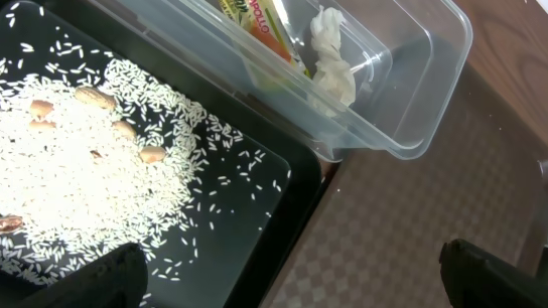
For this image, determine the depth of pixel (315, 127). 26.6 cm
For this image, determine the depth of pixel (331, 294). 30.9 cm
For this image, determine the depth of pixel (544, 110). 43.4 cm
